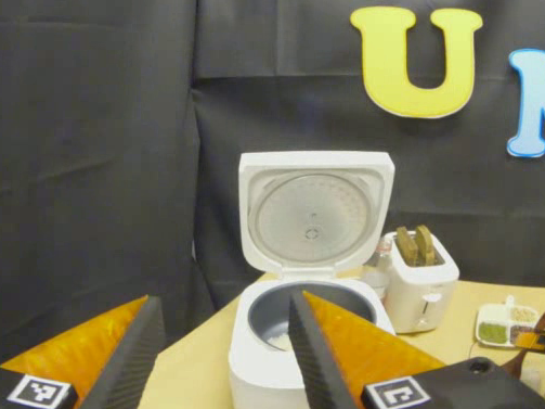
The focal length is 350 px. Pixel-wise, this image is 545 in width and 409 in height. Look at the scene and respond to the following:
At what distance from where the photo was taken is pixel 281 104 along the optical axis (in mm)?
1007

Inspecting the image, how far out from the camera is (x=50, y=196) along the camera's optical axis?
2.329ft

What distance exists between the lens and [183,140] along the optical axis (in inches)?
42.77

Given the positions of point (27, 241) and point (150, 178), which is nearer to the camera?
point (27, 241)

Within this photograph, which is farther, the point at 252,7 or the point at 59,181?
the point at 252,7

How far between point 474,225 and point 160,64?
1.102 meters

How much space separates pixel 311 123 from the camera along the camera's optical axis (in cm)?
99.2

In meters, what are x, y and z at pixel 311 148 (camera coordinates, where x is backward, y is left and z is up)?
(-1.017, -0.119, 0.188)

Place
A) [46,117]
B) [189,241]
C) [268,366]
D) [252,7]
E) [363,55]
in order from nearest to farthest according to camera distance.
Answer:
[268,366]
[46,117]
[363,55]
[252,7]
[189,241]

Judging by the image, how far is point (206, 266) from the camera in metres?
1.280

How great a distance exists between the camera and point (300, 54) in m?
0.939

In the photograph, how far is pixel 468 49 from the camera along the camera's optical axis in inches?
28.82

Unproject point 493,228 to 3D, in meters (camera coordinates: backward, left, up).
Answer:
(-0.874, -0.654, -0.107)

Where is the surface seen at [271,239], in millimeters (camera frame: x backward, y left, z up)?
(-645, 1, -74)

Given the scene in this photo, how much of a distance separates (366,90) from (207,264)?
88.2 centimetres

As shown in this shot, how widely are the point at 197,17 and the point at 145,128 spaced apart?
525 mm

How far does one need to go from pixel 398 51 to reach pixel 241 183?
631 millimetres

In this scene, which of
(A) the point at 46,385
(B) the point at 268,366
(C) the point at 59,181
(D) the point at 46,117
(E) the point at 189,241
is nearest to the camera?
(A) the point at 46,385

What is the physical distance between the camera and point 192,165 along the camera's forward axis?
1.141 m

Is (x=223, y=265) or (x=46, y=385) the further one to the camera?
(x=223, y=265)

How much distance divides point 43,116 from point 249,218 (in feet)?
1.811

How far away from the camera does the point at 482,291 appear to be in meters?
0.792

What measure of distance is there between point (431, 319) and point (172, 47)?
3.730 ft
